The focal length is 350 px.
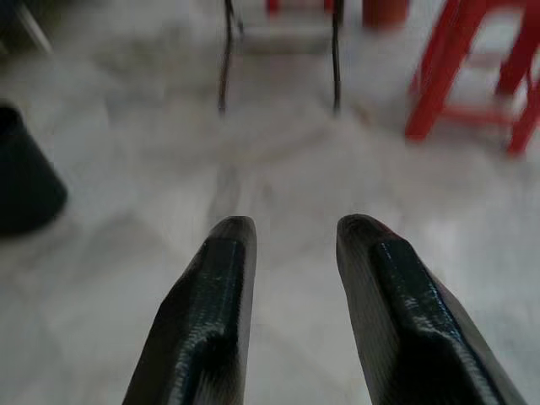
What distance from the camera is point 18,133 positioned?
831 mm

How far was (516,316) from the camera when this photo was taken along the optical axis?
0.782 m

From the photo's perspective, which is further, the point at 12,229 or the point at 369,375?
the point at 12,229

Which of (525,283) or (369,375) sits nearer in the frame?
(369,375)

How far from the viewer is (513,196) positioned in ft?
3.106

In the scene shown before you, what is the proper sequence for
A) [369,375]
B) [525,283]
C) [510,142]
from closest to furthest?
[369,375], [525,283], [510,142]

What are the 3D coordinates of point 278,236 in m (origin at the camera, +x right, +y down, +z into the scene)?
(0.009, 0.097, 0.912)

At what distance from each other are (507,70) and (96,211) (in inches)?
55.23

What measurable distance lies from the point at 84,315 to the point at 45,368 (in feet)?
0.462

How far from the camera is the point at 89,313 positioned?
83.5 cm

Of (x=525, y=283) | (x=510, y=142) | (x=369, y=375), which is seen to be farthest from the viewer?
(x=510, y=142)

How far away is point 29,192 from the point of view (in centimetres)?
87.8

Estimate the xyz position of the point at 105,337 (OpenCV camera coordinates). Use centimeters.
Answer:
(-40.8, 33.0, 80.9)

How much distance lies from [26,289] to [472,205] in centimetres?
121.8

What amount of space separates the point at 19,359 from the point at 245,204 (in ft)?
2.213

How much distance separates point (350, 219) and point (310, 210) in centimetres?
86.8

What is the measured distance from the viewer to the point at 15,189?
846 millimetres

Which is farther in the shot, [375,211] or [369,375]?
[375,211]

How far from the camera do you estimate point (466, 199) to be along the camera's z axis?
94.8 cm

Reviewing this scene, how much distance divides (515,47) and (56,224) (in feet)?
4.947

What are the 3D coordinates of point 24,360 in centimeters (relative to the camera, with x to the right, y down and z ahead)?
(-60.3, 38.7, 80.8)

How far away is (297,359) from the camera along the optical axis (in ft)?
2.419

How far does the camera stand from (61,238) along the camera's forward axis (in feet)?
3.134
